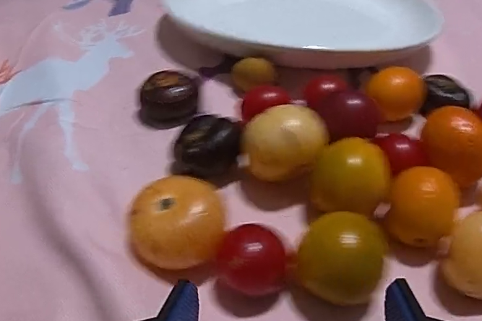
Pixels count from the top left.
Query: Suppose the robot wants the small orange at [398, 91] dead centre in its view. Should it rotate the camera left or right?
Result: Right.
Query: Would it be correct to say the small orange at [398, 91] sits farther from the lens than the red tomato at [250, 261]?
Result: Yes.
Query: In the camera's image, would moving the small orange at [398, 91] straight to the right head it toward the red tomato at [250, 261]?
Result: No.
